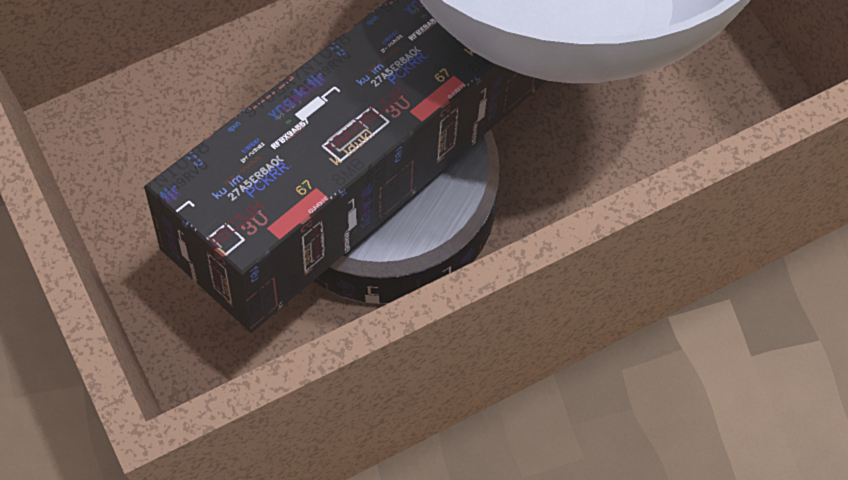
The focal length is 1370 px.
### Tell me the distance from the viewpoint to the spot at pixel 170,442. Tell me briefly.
In camera coordinates, the spot at pixel 170,442 has a depth of 36.5 cm.

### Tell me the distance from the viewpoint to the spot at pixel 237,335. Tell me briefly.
In camera coordinates, the spot at pixel 237,335 has a depth of 50.1 cm.

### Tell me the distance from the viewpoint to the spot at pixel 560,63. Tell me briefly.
In camera coordinates, the spot at pixel 560,63 has a depth of 40.3 cm.

